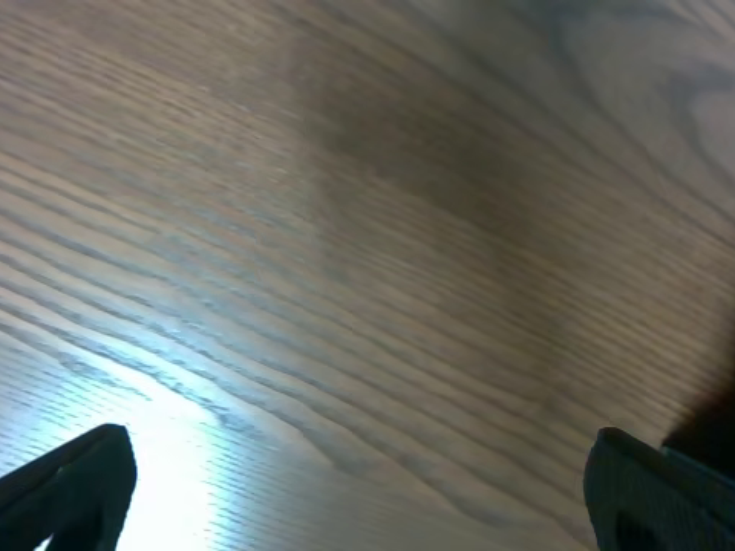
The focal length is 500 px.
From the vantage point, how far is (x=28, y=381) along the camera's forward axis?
0.225 metres

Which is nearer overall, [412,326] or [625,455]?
[625,455]

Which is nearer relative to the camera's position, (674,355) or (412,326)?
(412,326)

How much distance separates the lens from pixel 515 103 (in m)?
0.254

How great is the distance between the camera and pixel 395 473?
25.7 cm

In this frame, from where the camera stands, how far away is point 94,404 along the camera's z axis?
23.0 cm

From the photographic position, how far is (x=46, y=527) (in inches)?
2.76

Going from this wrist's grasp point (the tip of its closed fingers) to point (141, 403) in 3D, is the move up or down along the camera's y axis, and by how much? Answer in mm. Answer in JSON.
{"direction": "down", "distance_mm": 27}

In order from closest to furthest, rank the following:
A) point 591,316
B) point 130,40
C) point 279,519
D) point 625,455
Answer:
1. point 625,455
2. point 130,40
3. point 279,519
4. point 591,316

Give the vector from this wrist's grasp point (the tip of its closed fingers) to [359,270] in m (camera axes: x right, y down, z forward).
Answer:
(-0.001, -0.037, 0.151)

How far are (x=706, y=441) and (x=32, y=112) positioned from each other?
38.9 centimetres

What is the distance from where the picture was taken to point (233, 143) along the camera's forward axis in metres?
0.232

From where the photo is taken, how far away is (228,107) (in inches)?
9.10

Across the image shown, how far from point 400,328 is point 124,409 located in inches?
5.45

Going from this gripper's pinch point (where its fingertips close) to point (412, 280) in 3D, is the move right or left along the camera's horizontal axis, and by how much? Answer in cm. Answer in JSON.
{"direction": "right", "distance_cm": 2.6}

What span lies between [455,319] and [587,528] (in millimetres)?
143

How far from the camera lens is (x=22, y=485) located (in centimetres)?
6.7

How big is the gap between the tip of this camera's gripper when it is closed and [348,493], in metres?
0.177

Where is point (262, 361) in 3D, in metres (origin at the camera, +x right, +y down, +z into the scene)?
(-0.051, 0.042, 0.242)

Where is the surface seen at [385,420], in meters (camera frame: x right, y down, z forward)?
(0.009, 0.074, 0.254)

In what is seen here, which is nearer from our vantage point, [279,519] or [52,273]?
[52,273]

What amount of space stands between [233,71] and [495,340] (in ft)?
0.608

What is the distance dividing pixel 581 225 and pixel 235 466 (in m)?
0.216

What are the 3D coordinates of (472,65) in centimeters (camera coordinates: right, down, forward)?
(5.2, -10.5, 24.9)

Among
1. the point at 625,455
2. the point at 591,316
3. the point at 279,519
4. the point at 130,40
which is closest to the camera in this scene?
the point at 625,455

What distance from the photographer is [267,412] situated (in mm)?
244

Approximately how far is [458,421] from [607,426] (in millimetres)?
86
